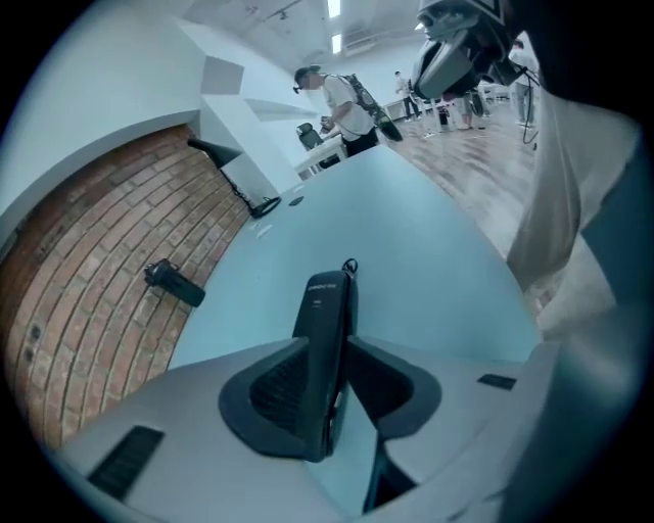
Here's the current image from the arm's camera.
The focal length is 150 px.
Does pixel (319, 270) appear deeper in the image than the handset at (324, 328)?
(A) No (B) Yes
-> (B)
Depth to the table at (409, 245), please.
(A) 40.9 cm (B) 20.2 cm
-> (B)
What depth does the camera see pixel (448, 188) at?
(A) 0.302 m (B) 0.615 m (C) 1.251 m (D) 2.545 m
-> (C)
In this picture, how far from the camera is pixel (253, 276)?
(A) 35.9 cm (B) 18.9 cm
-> (A)
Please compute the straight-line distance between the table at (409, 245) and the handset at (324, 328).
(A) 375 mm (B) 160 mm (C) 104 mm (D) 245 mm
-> (B)
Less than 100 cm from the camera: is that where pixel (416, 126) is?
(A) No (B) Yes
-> (A)
